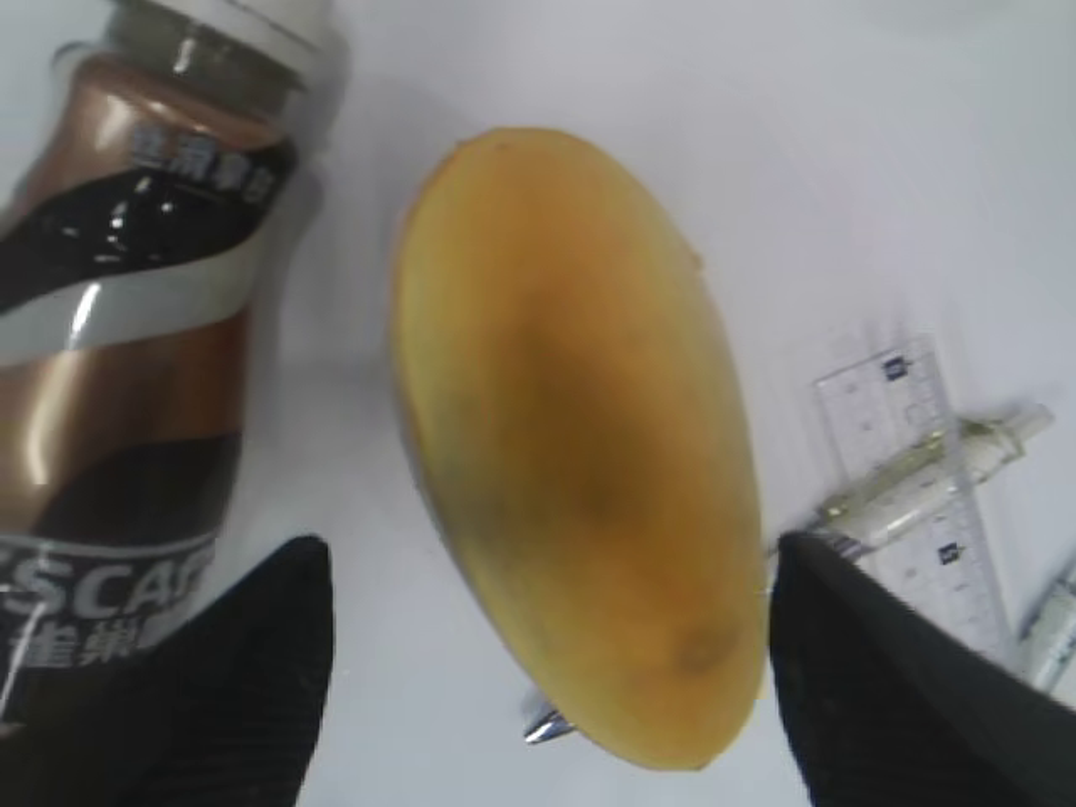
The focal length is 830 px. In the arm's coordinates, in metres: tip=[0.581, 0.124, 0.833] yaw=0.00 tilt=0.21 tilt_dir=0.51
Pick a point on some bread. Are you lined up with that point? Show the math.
Bread: at (572, 444)
Spot straight below the gripper: (545, 568)
Offset right in the picture ≈ 0.004 m
Offset up in the picture ≈ 0.020 m
Picture right, in the arm's axes = (cos(yaw), sin(yaw)) = (cos(0.00), sin(0.00)) = (1.000, 0.000)
Picture up, in the arm's axes = (-sin(yaw), cos(yaw)) = (0.000, 1.000)
Move = offset right · picture right + offset up · picture up = 0.004 · (1.000, 0.000) + 0.020 · (0.000, 1.000) = (0.004, 0.020) m
New position = tip + move = (0.581, 0.124) + (0.004, 0.020) = (0.585, 0.144) m
Distance to move = √(0.004² + 0.020²) = 0.02040 m
Lined up (within 0.02 m)? 0.02040 ≥ 0.02, so no
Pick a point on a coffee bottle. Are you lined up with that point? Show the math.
Coffee bottle: at (143, 321)
Spot straight below the gripper: (545, 568)
Offset right in the picture ≈ -0.058 m
Offset up in the picture ≈ 0.036 m
Picture right, in the arm's axes = (cos(yaw), sin(yaw)) = (cos(0.00), sin(0.00)) = (1.000, 0.000)
Picture up, in the arm's axes = (-sin(yaw), cos(yaw)) = (0.000, 1.000)
Move = offset right · picture right + offset up · picture up = -0.058 · (1.000, 0.000) + 0.036 · (0.000, 1.000) = (-0.058, 0.036) m
New position = tip + move = (0.581, 0.124) + (-0.058, 0.036) = (0.523, 0.160) m
Distance to move = √((-0.058)² + 0.036²) = 0.068 m
Lined up (within 0.02 m)? 0.068 ≥ 0.02, so no
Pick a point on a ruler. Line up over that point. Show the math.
Ruler: at (908, 488)
Spot straight below the gripper: (545, 568)
Offset right in the picture ≈ 0.096 m
Offset up in the picture ≈ -0.013 m (measured parallel to the ground, though from here the point appears above the landing spot)
Picture right, in the arm's axes = (cos(yaw), sin(yaw)) = (cos(0.00), sin(0.00)) = (1.000, 0.000)
Picture up, in the arm's axes = (-sin(yaw), cos(yaw)) = (0.000, 1.000)
Move = offset right · picture right + offset up · picture up = 0.096 · (1.000, 0.000) + (-0.013) · (0.000, 1.000) = (0.096, -0.013) m
New position = tip + move = (0.581, 0.124) + (0.096, -0.013) = (0.677, 0.111) m
Distance to move = √(0.096² + (-0.013)²) = 0.097 m
Lined up before moving (within 0.02 m)? 0.097 ≥ 0.02, so no
